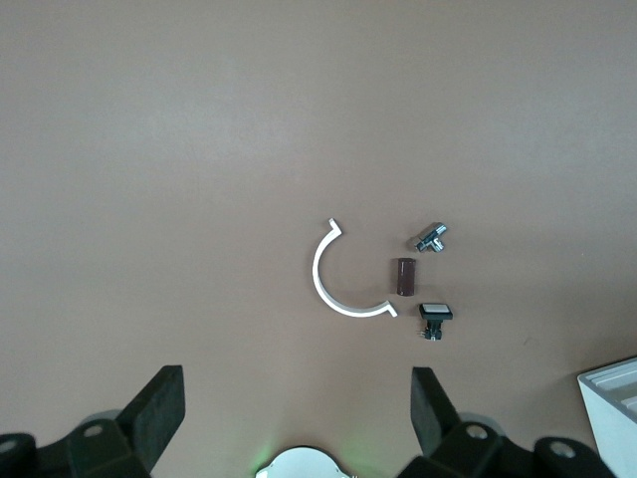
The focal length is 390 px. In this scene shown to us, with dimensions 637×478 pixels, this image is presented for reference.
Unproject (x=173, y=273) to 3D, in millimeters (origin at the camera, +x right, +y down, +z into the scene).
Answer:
(-265, 54, 688)

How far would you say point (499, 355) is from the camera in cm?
69.4

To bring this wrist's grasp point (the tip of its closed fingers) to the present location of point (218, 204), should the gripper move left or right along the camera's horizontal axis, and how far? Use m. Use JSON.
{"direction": "left", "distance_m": 0.167}

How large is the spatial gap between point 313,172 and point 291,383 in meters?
0.39

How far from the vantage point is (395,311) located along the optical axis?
0.68 metres

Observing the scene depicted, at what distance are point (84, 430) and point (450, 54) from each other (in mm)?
669

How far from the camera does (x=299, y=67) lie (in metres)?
0.62

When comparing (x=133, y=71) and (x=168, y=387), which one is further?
(x=133, y=71)

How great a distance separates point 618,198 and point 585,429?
1.407ft

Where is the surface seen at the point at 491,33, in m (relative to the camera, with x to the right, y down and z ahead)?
(0.265, -0.329, 0.598)

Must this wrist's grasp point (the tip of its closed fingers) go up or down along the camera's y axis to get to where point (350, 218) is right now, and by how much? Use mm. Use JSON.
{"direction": "up", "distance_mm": 104}

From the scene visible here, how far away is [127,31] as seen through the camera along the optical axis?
2.029ft

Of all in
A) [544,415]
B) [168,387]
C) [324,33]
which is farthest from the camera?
[544,415]

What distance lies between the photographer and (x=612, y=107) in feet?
2.01

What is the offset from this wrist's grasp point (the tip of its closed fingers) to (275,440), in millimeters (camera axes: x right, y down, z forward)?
(-79, 319, 577)

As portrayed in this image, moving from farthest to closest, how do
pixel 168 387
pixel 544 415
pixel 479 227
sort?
pixel 544 415 → pixel 479 227 → pixel 168 387

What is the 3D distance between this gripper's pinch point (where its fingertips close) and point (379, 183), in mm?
520

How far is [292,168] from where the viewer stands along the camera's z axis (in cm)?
64.7

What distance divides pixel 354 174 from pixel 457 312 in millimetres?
302

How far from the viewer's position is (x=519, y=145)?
24.70 inches

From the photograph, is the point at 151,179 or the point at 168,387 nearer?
the point at 168,387

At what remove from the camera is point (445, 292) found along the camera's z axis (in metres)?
0.68

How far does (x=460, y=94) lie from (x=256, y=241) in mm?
415

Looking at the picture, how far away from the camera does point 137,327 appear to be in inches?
27.92

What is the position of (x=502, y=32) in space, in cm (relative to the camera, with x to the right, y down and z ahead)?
(28.2, -33.0, 59.8)

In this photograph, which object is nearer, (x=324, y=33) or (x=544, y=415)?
(x=324, y=33)

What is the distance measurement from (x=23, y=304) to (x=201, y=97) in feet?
1.67
